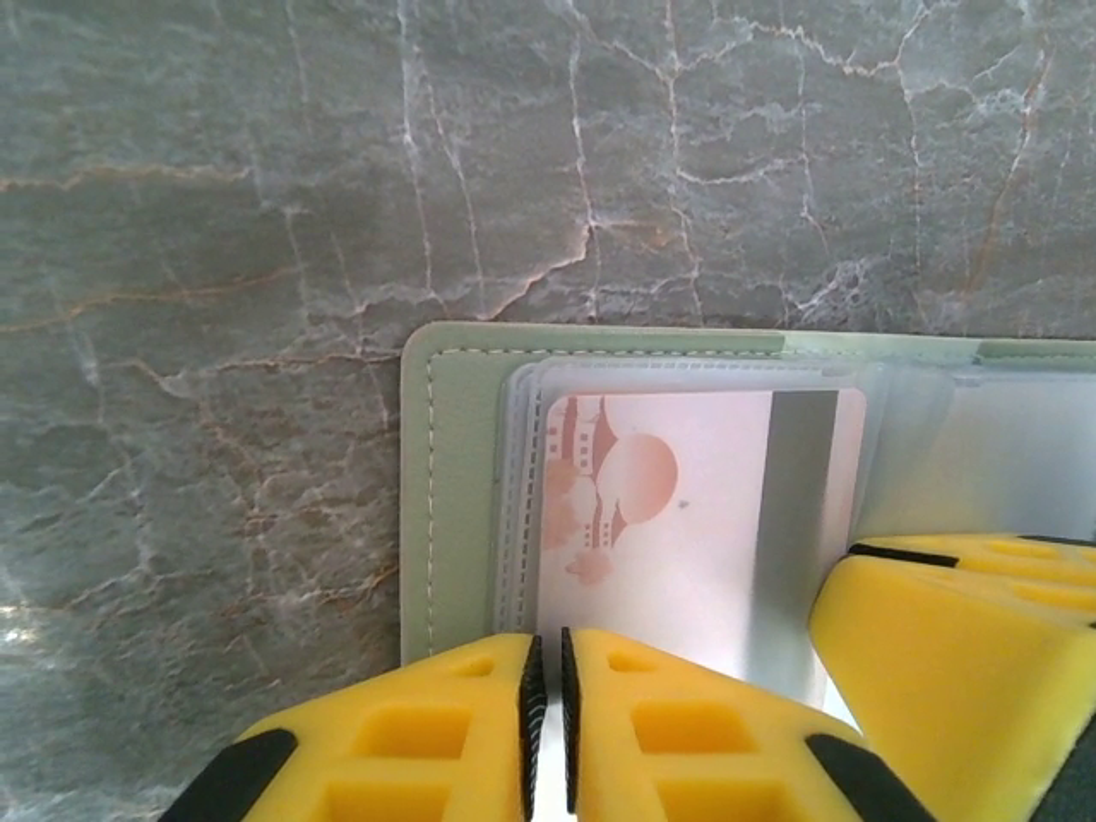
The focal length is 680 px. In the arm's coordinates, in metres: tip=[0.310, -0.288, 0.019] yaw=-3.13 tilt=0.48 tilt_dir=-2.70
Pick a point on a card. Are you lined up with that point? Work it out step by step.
Card: pixel (697, 509)
Spot straight below the gripper: (536, 646)
Gap right in the image ≈ 0.026 m
Gap up in the image ≈ 0.018 m
Image right, in the arm's axes = (cos(yaw), sin(yaw)) = (cos(-3.13), sin(-3.13)) = (-1.000, -0.012)
Image up, in the arm's axes = (-sin(yaw), cos(yaw)) = (0.012, -1.000)
Move = gap right × image right + gap up × image up = 0.026 × (-1.000, -0.012) + 0.018 × (0.012, -1.000) = (-0.026, -0.018) m
New position = tip + move = (0.310, -0.288) + (-0.026, -0.018) = (0.284, -0.306) m
Length of the move = √((-0.026)² + (-0.018)²) = 0.032 m
Lined up (within 0.02 m)? 0.032 ≥ 0.02, so no
